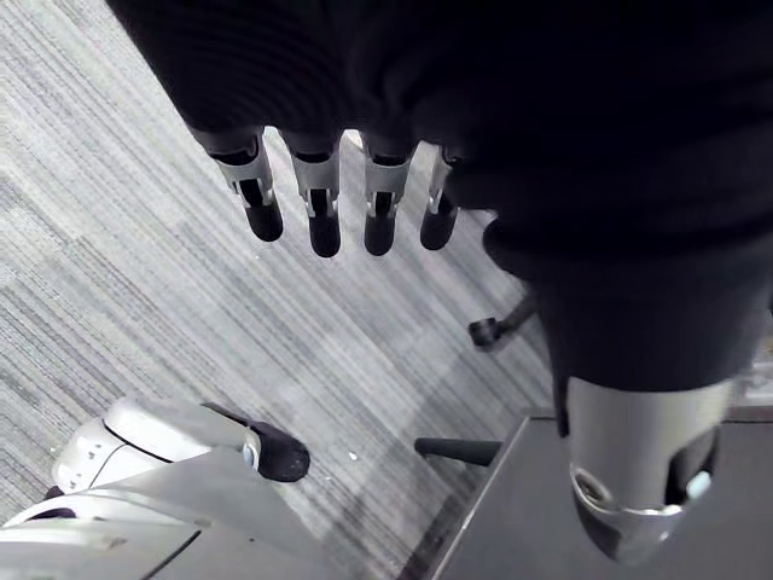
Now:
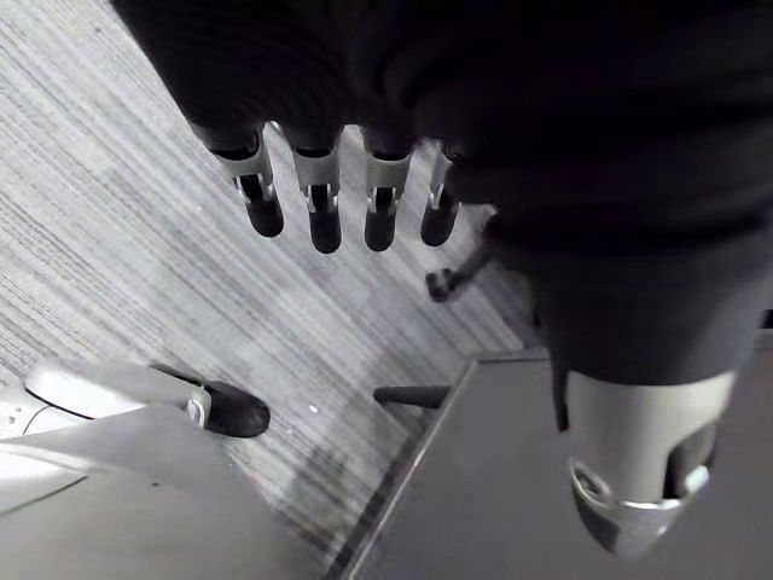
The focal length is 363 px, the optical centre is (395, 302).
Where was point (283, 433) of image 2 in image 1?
[321, 479]
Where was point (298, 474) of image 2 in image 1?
[334, 525]
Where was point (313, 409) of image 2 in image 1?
[352, 456]
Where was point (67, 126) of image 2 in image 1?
[148, 183]
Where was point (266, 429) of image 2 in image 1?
[305, 474]
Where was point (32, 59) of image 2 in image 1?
[122, 126]
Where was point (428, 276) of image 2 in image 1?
[471, 324]
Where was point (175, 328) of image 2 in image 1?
[227, 368]
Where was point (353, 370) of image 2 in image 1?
[394, 418]
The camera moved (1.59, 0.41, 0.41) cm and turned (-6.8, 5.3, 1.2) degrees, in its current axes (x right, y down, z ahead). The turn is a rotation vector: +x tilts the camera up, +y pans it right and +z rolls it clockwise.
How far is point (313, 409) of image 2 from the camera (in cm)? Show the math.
Match in image 1: (352, 456)
Lens distortion: small
Corrected for the turn = (352, 456) rotated by (6.8, -5.3, -1.2) degrees = (323, 410)
Parallax in x = 323 - 313 = 10 px
Pixels from centre = 323 - 395 = -72 px
Depth = (focal length * move right - pixels from centre * move ahead) / parallax = (363 * 1.59 - (-72) * 0.41) / 10 = (577.17 - (-29.52)) / 10 = 606.69 / 10 = 60.7 cm
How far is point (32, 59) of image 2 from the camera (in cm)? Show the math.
Match in image 1: (122, 126)
Lens distortion: too large to triangulate
Estimated depth ~ 47.3 cm
